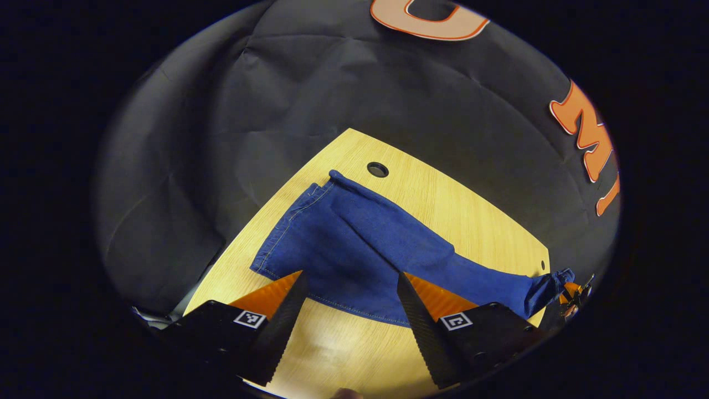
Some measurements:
Distance from the surface at (443, 268) to the surface at (337, 249)?
(A) 20.2 cm
(B) 64.9 cm
(C) 36.2 cm
(D) 11.3 cm
A
Looking at this photo, would you say the surface at (277, 225) is nearer to the camera than the surface at (319, 312)?
(A) No
(B) Yes
A
Give me the range from the camera to the surface at (390, 289).
(A) 49.4 cm
(B) 227.9 cm
(C) 23.0 cm
(D) 106.1 cm
C
distance the surface at (340, 301) and the surface at (319, 312)
(A) 3.4 cm
(B) 6.3 cm
A
how much deeper in the frame is the surface at (443, 268) than the surface at (340, 301)
(A) 13.1 cm
(B) 23.0 cm
(C) 4.3 cm
(D) 7.5 cm
D
